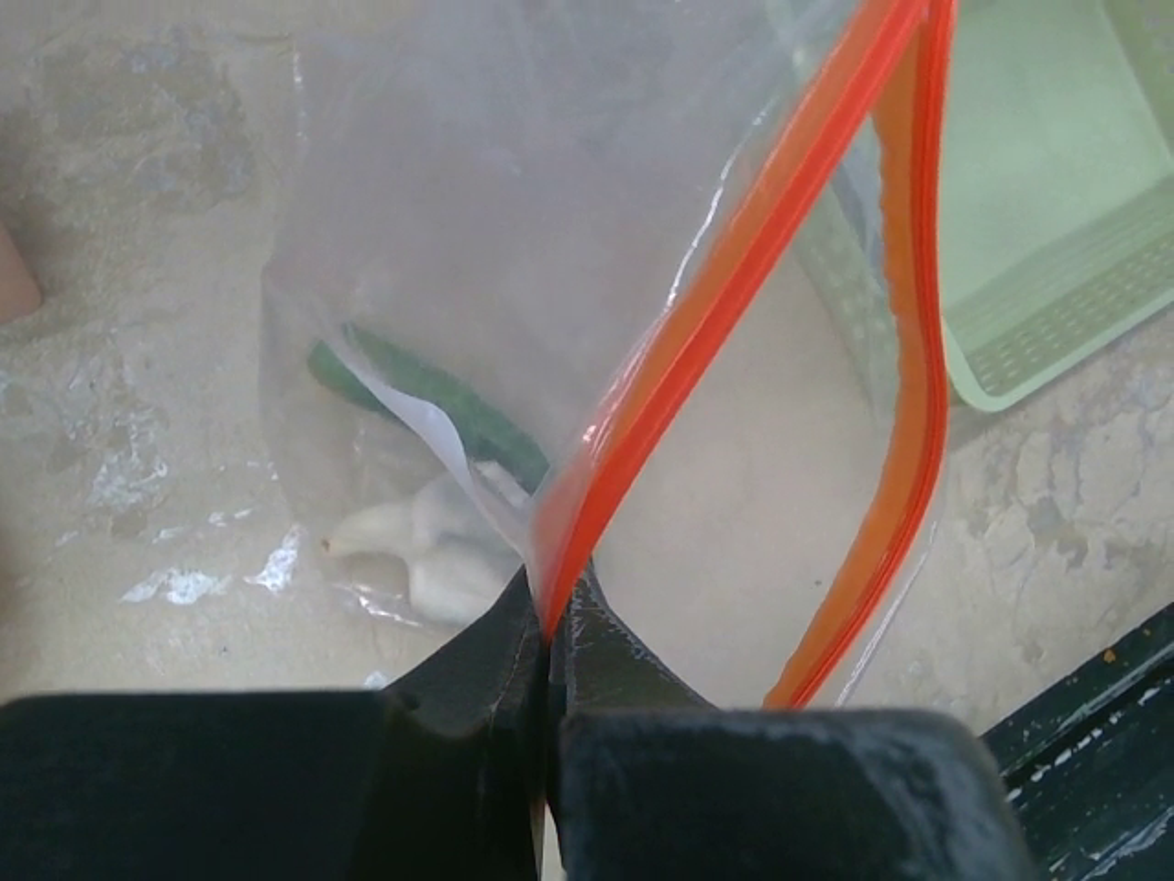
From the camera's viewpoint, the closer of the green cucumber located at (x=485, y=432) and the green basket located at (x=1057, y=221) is the green cucumber.
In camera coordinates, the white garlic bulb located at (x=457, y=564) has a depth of 318 millimetres.
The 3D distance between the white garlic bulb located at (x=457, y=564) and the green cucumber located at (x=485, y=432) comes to 61 millimetres.
